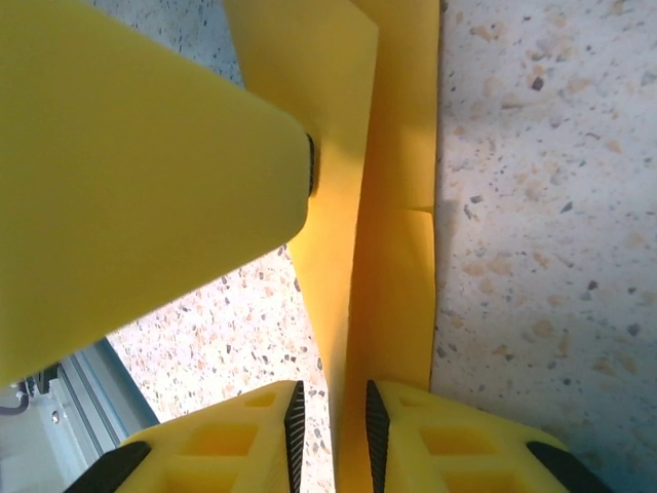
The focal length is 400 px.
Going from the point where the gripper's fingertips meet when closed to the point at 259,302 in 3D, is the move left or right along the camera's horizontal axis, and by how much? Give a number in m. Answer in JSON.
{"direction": "left", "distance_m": 0.024}

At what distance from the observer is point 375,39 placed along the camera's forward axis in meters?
0.08

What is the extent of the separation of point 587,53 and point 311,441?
0.367 feet

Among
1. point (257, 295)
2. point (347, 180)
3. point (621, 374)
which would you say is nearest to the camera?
point (621, 374)

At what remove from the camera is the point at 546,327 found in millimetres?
71

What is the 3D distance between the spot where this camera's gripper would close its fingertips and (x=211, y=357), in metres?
0.08

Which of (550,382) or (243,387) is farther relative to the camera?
(243,387)

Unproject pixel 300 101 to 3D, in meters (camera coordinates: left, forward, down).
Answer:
(0.007, 0.096, -0.036)

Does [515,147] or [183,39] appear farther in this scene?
[183,39]

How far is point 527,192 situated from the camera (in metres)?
0.07

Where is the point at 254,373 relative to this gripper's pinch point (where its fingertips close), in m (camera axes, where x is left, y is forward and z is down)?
(0.027, 0.041, 0.006)

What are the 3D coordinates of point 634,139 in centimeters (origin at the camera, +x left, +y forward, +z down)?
(-4.6, 6.1, -1.7)

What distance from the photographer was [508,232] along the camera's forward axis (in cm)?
7.4

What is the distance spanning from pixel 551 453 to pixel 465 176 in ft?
0.16

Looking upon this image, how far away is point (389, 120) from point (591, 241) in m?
0.04

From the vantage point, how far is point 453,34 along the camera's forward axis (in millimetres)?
79

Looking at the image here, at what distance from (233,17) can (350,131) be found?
6.4 centimetres

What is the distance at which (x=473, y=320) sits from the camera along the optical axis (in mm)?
80

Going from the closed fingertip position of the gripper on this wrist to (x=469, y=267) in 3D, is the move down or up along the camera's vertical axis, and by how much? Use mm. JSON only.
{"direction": "up", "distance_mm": 31}

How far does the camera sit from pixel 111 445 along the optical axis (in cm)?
24.4

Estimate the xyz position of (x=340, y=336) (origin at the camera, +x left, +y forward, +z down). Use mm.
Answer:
(-2, 95, 20)

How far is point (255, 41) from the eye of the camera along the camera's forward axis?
108 mm

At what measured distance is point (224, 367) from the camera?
147 millimetres

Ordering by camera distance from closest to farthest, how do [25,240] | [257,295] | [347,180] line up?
1. [25,240]
2. [347,180]
3. [257,295]

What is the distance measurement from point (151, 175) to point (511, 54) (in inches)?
2.63

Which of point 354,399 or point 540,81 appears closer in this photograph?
point 540,81

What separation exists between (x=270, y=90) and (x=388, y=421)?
0.274 feet
